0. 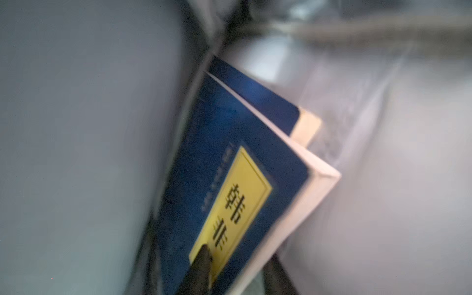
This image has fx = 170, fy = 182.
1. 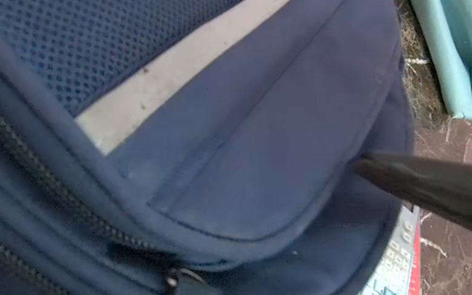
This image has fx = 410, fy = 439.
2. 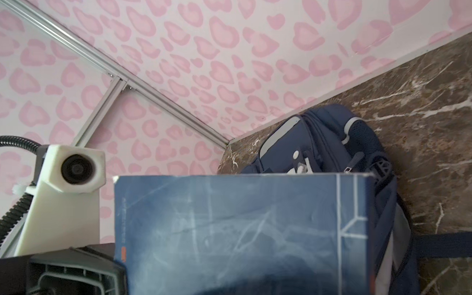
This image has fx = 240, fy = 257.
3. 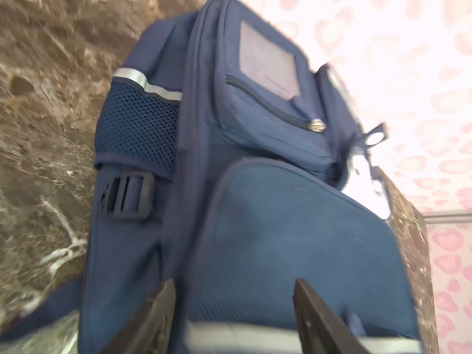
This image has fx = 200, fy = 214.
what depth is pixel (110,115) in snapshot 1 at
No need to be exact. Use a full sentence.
Seen from the camera, pixel (110,115) in snapshot 1 lies at a depth of 0.08 m.
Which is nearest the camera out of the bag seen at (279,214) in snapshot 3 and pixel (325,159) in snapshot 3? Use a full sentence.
Of pixel (325,159) in snapshot 3 and the bag seen at (279,214) in snapshot 3, the one nearer the lens is the bag seen at (279,214) in snapshot 3.
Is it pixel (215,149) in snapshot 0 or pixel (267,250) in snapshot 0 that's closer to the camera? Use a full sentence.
Comparing pixel (215,149) in snapshot 0 and pixel (267,250) in snapshot 0, the smaller distance from the camera belongs to pixel (267,250) in snapshot 0.
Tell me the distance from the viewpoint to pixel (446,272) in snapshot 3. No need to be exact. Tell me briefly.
Pixel (446,272) in snapshot 3 is at a depth of 0.65 m.
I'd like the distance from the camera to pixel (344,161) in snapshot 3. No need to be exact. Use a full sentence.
Seen from the camera, pixel (344,161) in snapshot 3 lies at a depth of 0.22 m.
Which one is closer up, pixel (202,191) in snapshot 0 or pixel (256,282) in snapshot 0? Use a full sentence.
Looking at pixel (202,191) in snapshot 0 and pixel (256,282) in snapshot 0, what sits nearer the lens is pixel (256,282) in snapshot 0.
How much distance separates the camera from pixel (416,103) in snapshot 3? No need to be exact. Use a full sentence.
Seen from the camera, pixel (416,103) in snapshot 3 lies at a depth of 0.44 m.
